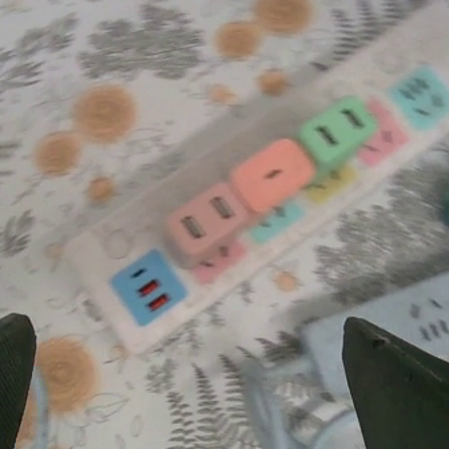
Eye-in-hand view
How far in front of the end effector tip, along its axis, is the power strip seen at x=432, y=52?
=> roughly 238 mm
Give me the side offset to the power strip seen at x=432, y=52, measured from the fingertips.
=> right by 157 mm
